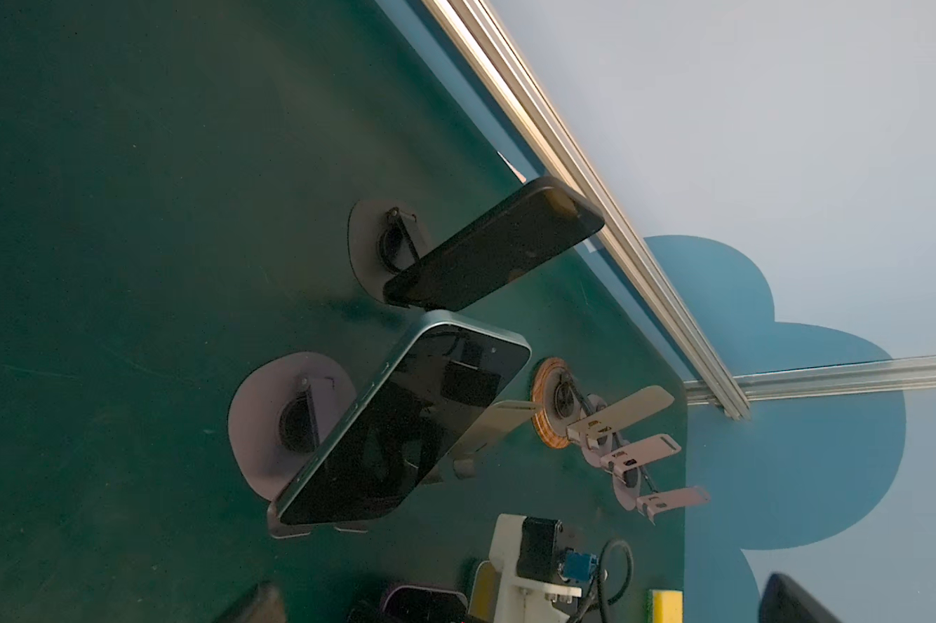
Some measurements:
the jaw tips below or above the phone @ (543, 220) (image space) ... below
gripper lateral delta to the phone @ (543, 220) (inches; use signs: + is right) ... 0.6
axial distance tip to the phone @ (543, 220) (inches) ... 8.2
